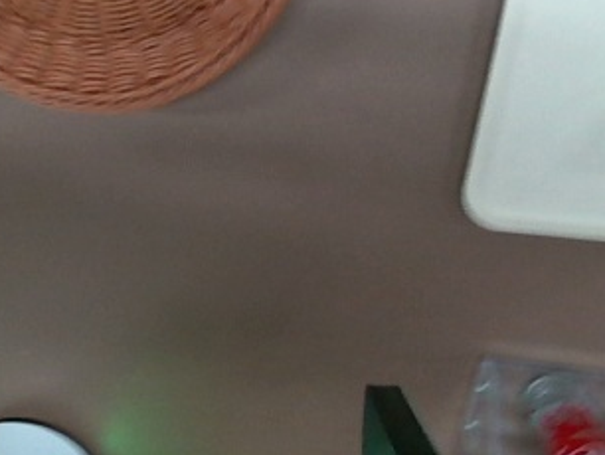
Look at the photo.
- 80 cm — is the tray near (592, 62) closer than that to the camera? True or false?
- true
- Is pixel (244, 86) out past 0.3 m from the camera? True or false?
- true
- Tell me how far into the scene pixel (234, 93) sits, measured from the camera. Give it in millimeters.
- 572 mm
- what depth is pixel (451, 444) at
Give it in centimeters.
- 74.2 cm
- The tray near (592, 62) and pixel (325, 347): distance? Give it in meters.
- 0.314 m
